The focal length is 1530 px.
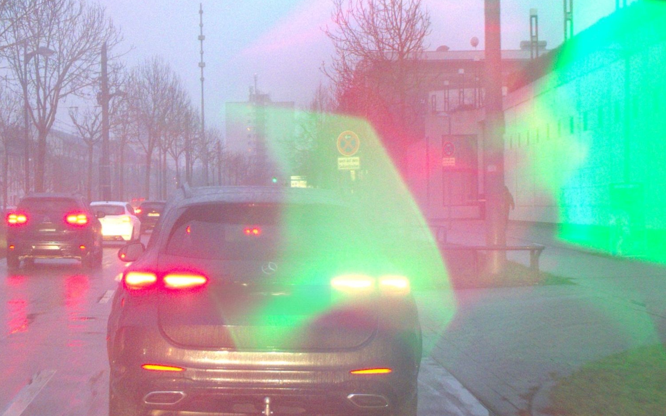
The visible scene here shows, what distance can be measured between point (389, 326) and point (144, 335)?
1326 mm

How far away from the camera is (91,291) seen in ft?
26.6

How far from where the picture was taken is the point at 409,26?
41.1m

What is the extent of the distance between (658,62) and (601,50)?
1019cm

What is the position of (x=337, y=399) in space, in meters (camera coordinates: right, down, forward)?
(0.02, 1.02, 8.19)

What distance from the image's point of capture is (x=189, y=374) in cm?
815

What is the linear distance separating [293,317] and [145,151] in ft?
3.91

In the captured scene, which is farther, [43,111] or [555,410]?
[43,111]

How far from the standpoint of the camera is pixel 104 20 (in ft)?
178

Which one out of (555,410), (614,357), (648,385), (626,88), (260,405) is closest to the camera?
(260,405)

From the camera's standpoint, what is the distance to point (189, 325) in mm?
8180

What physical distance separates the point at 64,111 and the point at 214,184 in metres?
45.6

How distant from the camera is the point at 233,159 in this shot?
324 inches

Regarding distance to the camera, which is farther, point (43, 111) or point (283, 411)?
point (43, 111)

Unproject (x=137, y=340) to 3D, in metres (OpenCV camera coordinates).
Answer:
(-1.04, 0.70, 8.09)

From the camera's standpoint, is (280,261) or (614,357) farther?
(614,357)

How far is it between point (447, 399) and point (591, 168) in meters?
42.8

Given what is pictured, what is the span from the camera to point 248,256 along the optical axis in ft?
26.9

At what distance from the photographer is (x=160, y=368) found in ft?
26.7

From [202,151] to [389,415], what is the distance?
1.74 metres

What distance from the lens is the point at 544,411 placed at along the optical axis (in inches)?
400

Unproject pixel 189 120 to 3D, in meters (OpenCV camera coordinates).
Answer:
(-0.77, -0.47, 8.21)

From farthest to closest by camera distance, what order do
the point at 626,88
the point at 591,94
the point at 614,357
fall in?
1. the point at 591,94
2. the point at 626,88
3. the point at 614,357
